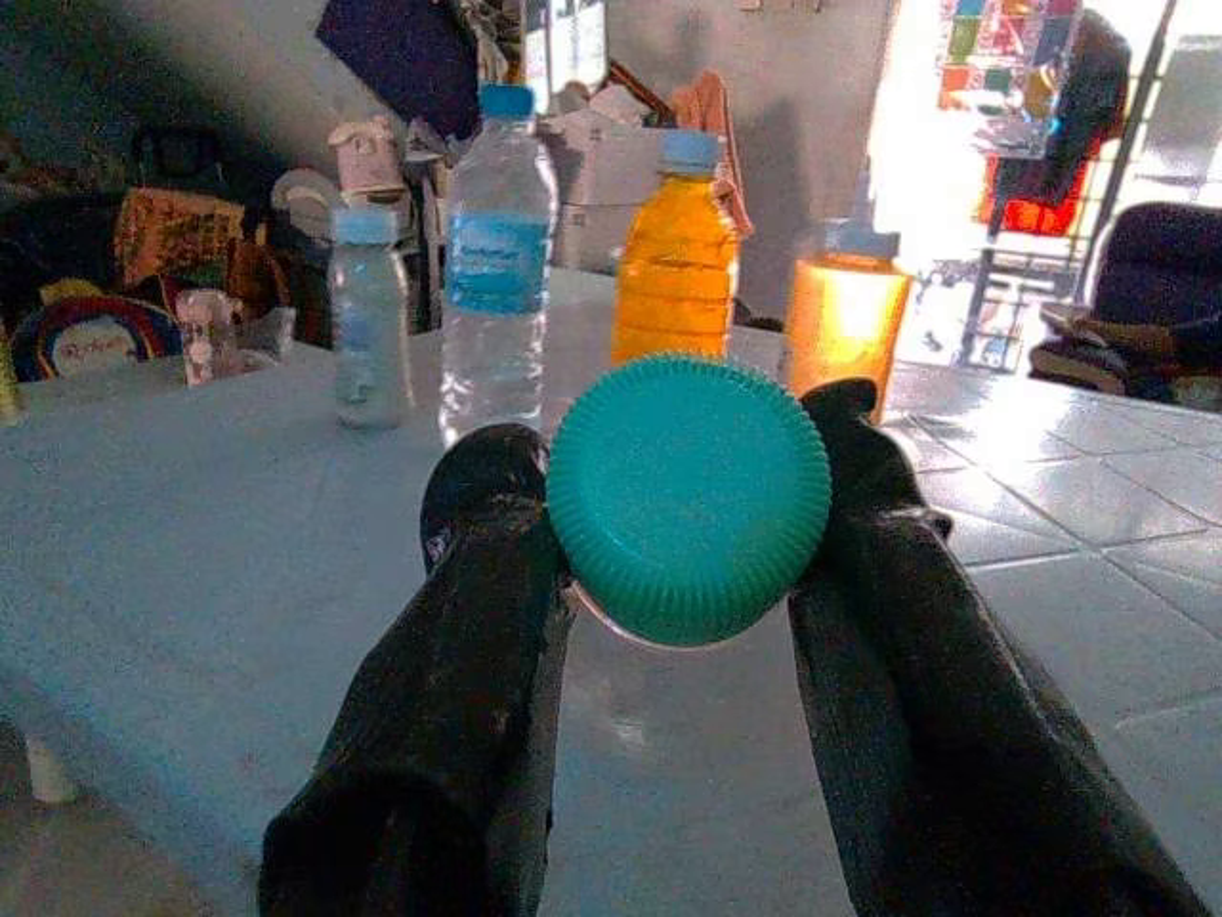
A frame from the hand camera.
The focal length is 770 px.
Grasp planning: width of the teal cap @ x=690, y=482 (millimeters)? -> approx. 31 millimeters
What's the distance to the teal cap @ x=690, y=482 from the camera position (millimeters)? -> approx. 83 millimeters
